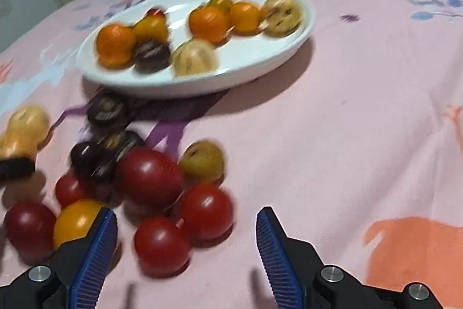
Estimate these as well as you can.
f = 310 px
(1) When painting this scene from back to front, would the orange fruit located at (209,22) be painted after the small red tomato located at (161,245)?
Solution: no
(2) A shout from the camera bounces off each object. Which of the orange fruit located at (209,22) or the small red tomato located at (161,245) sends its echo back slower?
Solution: the orange fruit
